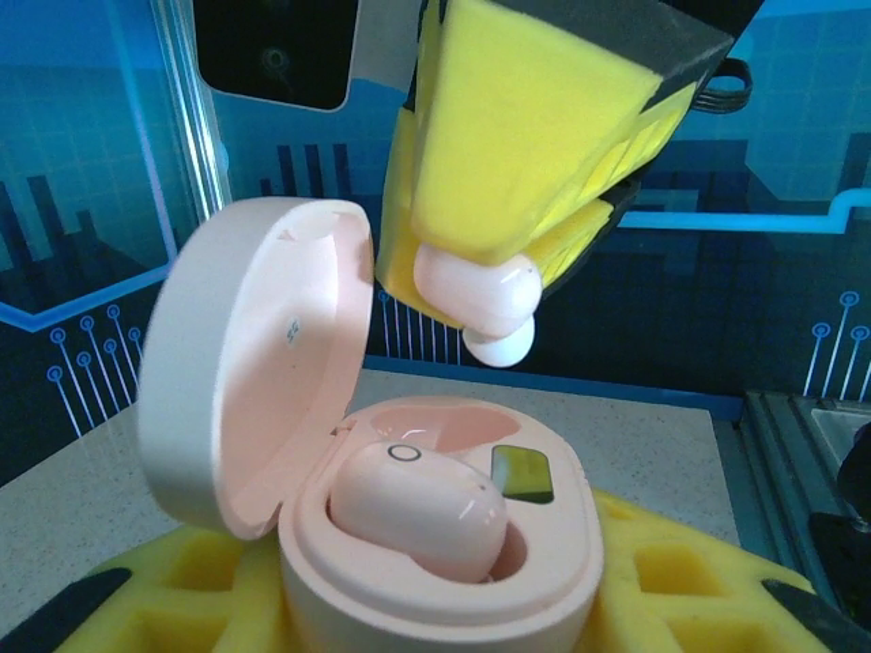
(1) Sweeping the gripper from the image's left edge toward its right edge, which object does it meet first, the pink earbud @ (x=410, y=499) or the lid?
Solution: The lid.
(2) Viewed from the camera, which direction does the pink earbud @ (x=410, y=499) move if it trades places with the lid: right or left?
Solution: Left.
